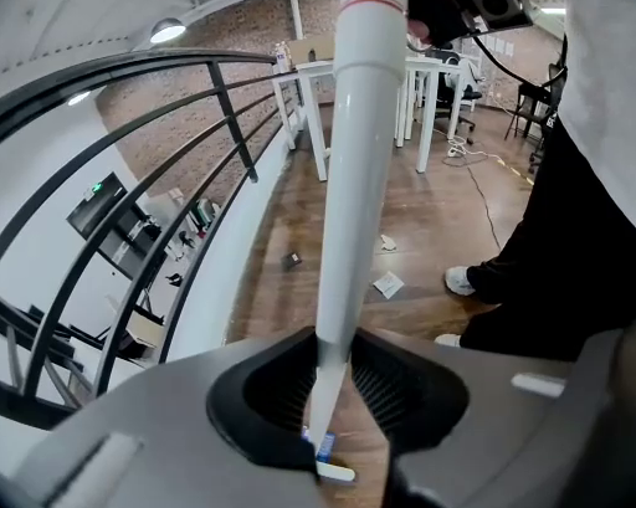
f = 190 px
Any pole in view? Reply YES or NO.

YES.

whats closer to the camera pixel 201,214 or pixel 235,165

Pixel 235,165.

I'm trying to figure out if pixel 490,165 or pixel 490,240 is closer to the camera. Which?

Pixel 490,240.

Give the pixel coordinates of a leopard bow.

I can't answer that: there isn't a leopard bow in the photo.

